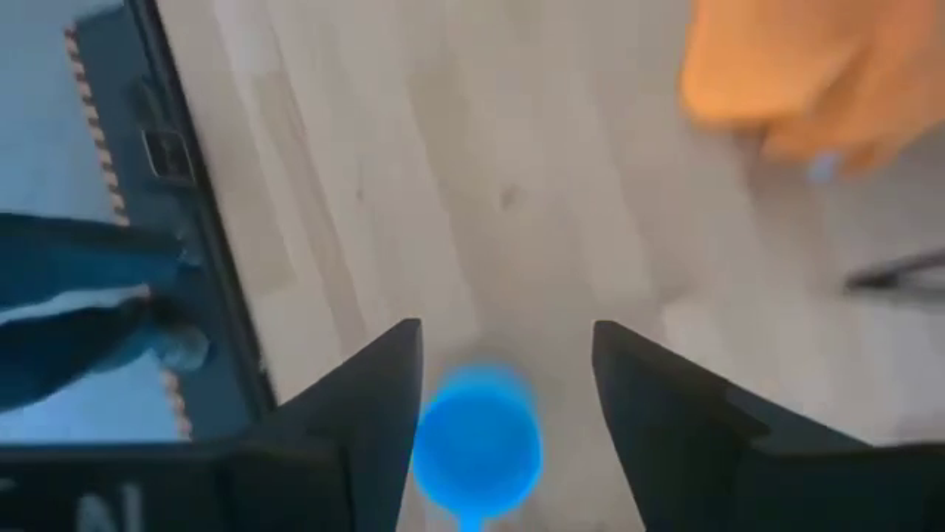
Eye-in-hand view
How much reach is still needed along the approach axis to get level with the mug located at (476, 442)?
171 mm.
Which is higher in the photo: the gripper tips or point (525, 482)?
The gripper tips.
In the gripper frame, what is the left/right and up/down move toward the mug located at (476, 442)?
Left by 8 mm, down by 174 mm.
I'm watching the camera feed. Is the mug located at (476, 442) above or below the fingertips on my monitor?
Below.
